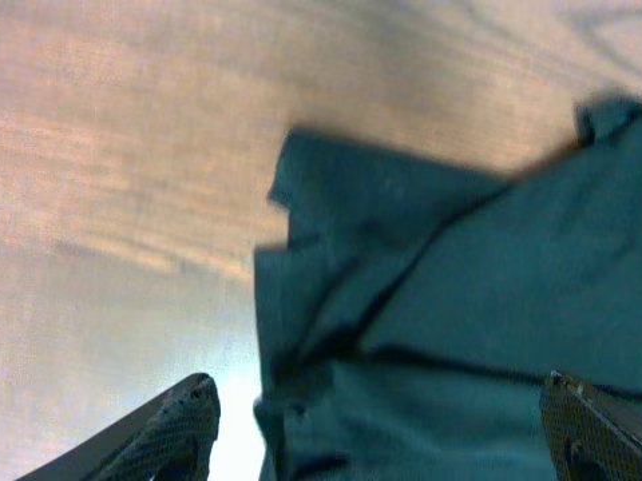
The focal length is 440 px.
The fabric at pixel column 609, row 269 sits 28.4 cm from the gripper's fingertips.
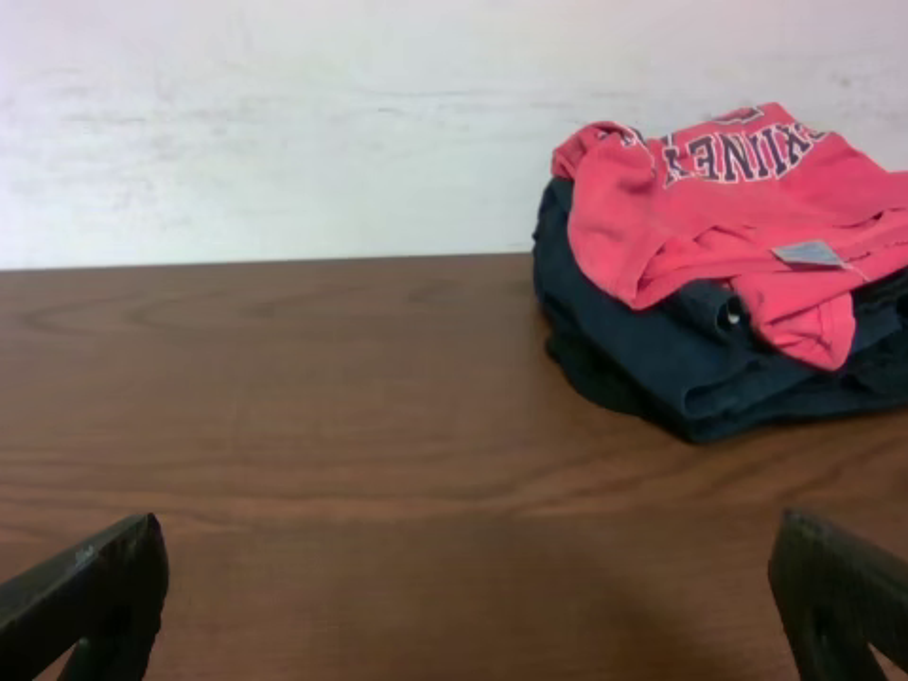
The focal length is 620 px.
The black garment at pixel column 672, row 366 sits 27.9 cm from the gripper's fingertips.
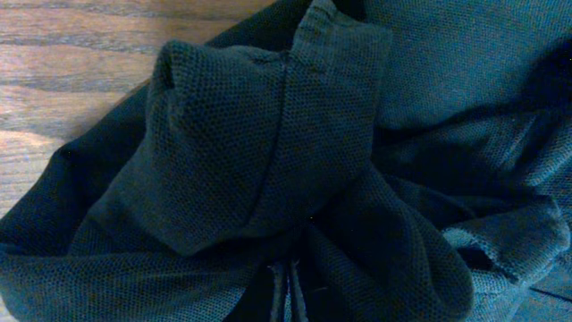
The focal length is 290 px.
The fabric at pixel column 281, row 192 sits 3.3 cm from the gripper's fingertips.
